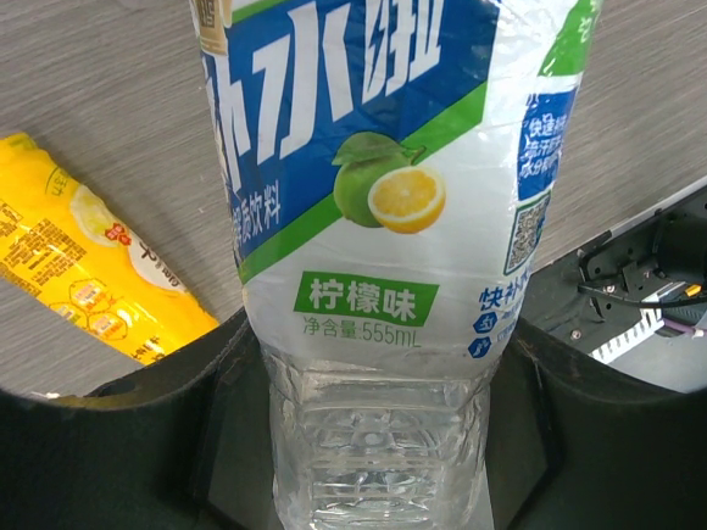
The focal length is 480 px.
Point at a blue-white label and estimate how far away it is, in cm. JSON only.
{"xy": [545, 122], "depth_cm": 6.7}
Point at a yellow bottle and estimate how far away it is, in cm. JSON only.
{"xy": [68, 252], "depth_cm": 26.8}
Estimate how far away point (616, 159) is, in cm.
44.4
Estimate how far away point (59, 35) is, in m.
0.302
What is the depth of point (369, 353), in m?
0.087
